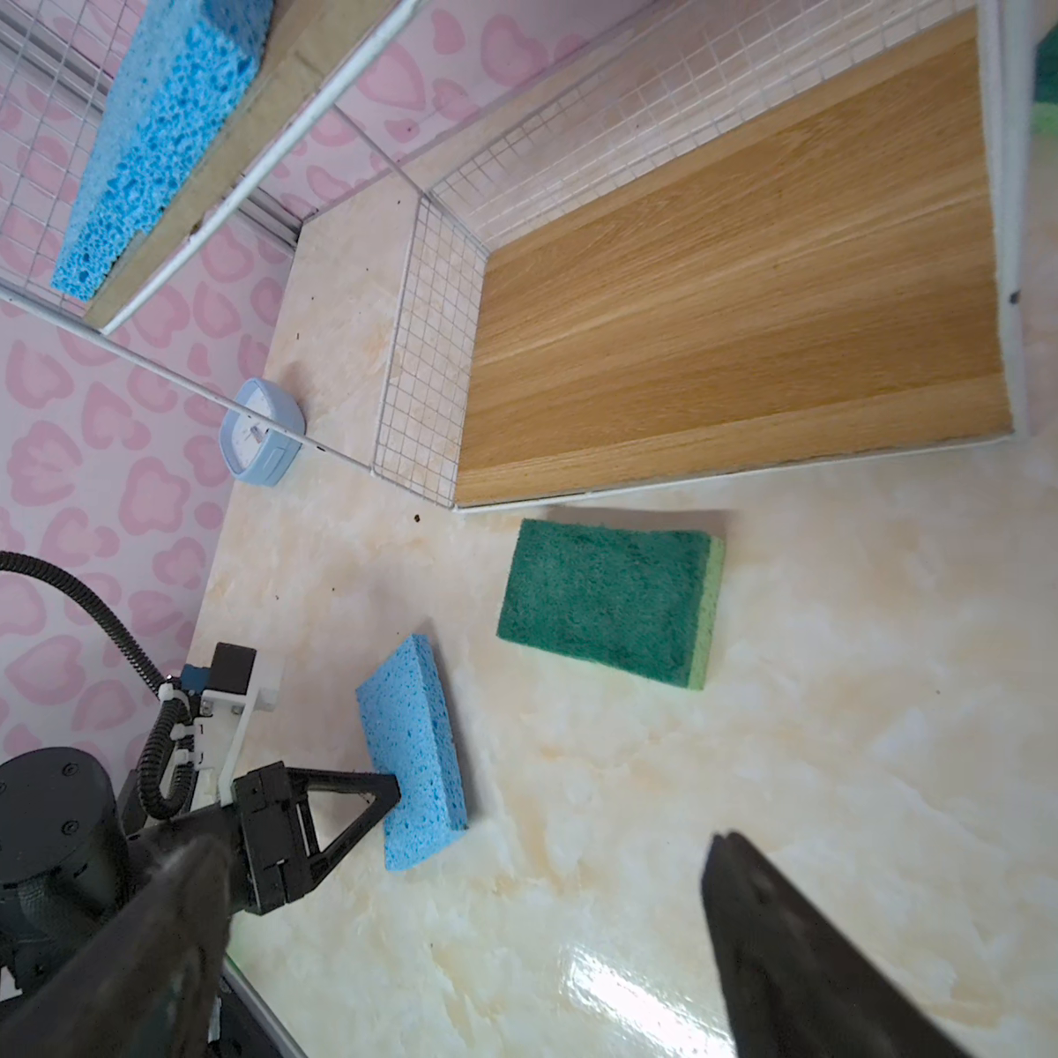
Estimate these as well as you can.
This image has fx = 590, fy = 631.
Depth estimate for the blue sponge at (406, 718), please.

About 39.2 cm.

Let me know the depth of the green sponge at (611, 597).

About 30.6 cm.

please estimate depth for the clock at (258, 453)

About 59.4 cm.

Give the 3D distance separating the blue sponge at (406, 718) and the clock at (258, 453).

About 32.2 cm.

